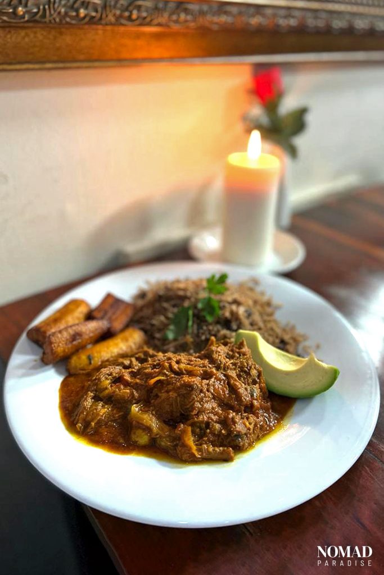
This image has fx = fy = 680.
Q1. Is the white pillar candle at <249, 205> more than 4 cm in width?
A1. Yes

Q2. What size is the white pillar candle at <249, 205> along its longest edge in centimeters? Leave out the unit.
A2. 13.5

Q3. Quick check: the avocado slice at <289, 368> wider than 2 cm?
A3. Yes

Q4. What is the longest dimension of the white ceramic plate at <274, 263> in centimeters? Leave out the unit.
A4. 12.7

Q5. Give me the longest visible dimension of the shredded beef stew at <172, 403>. I need it in centimeters. Leave out the unit.
A5. 16.7

Q6. Say the depth of the white pillar candle at <249, 205>. I need it in centimeters. Leave out the unit.
A6. 67.5

Q7. How far off is the parsley sprig at <202, 305> from the shredded beef stew at <172, 403> in centimeters? Leave out the unit.
A7. 12.1

